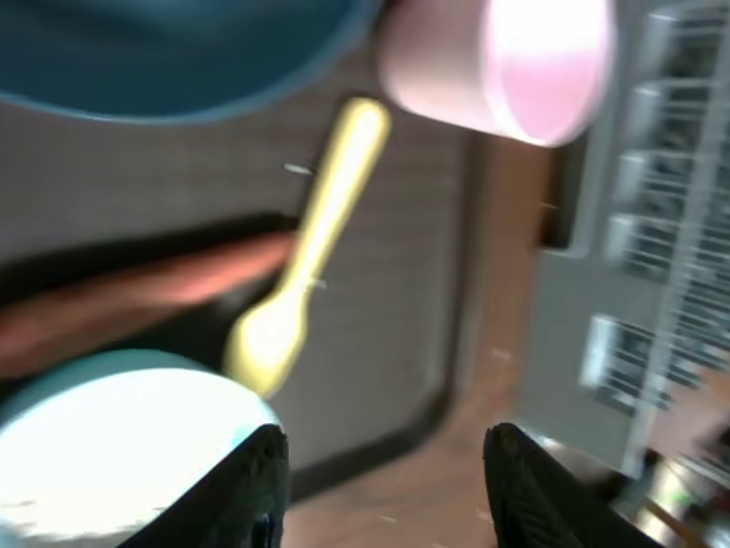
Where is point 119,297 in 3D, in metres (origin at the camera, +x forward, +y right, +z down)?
(0.196, -0.096, 0.009)

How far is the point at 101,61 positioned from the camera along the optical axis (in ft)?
0.565

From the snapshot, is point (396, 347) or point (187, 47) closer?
point (187, 47)

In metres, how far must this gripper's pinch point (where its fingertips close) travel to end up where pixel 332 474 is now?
0.234

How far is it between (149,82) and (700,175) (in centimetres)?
28.2

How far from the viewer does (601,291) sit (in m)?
0.327

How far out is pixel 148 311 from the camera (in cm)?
20.4

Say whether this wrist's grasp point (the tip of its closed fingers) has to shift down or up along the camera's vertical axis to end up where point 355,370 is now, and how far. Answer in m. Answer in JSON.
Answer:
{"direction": "down", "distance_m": 0.024}

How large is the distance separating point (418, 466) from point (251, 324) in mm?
191

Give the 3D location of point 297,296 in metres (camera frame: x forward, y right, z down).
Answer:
(0.247, -0.033, 0.011)

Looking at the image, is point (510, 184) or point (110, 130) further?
point (510, 184)

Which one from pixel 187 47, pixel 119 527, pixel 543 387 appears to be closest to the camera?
pixel 187 47

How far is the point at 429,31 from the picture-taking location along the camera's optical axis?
0.207 meters

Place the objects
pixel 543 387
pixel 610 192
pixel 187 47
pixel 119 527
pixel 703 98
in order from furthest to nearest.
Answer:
pixel 543 387 → pixel 610 192 → pixel 703 98 → pixel 119 527 → pixel 187 47

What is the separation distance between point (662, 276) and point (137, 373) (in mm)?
293

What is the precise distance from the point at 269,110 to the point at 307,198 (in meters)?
0.046

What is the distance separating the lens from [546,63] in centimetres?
22.6

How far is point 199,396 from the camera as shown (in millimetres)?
212

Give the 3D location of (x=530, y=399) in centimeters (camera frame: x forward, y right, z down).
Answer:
(38.8, 13.1, 10.0)

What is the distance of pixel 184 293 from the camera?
8.31 inches

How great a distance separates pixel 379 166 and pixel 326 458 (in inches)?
7.07

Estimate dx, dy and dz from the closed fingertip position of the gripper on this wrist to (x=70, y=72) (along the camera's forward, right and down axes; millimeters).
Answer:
(65, -97, -98)

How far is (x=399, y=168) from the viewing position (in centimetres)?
27.5

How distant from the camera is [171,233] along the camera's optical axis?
0.217 metres

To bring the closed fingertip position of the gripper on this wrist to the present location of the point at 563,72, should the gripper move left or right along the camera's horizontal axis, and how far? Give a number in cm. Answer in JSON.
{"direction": "right", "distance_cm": 8.9}

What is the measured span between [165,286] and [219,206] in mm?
45

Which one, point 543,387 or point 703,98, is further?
point 543,387
